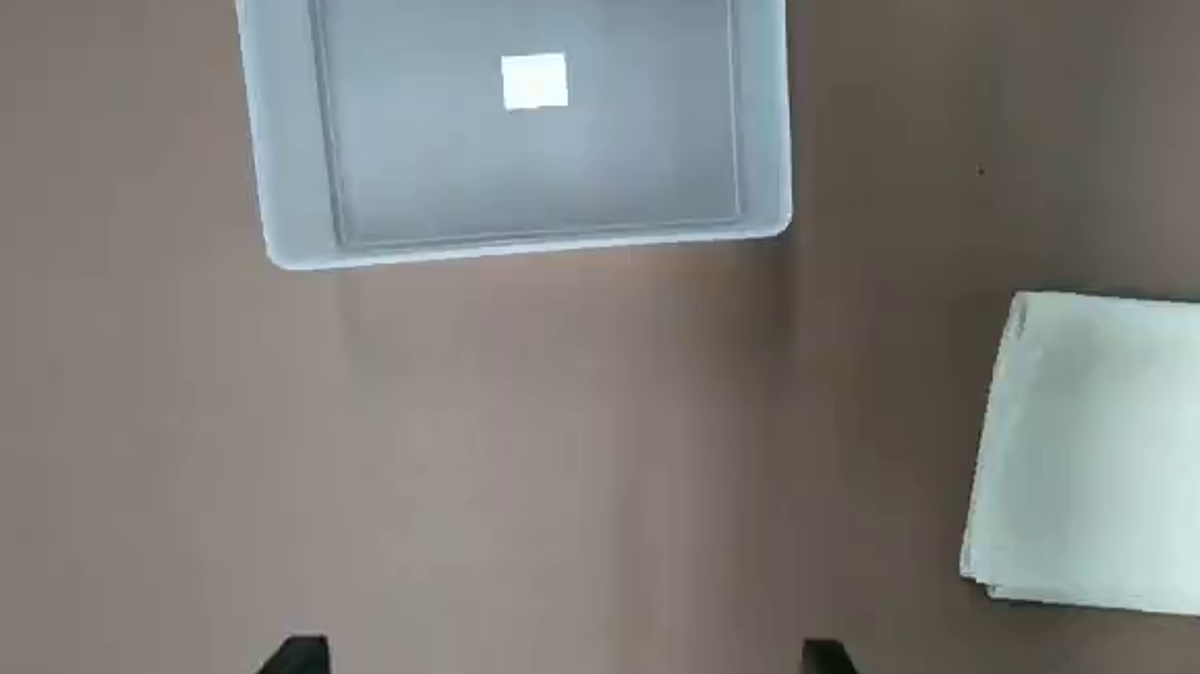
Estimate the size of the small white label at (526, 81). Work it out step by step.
Real size ≈ 4.6 cm
Opposite edges: (502, 81), (566, 81)
Size in pixels = 566 - 502 = 64 px
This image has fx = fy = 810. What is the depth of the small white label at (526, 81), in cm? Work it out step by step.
Depth = focal length · real size / size in pixels = 810 · 4.6 / 64 = 58.2 cm
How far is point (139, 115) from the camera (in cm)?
56.9
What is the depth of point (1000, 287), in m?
0.598
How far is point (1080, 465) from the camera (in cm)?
61.0
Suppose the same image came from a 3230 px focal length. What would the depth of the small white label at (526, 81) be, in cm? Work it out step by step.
Depth = focal length · real size / size in pixels = 3230 · 4.6 / 64 = 232.2 cm
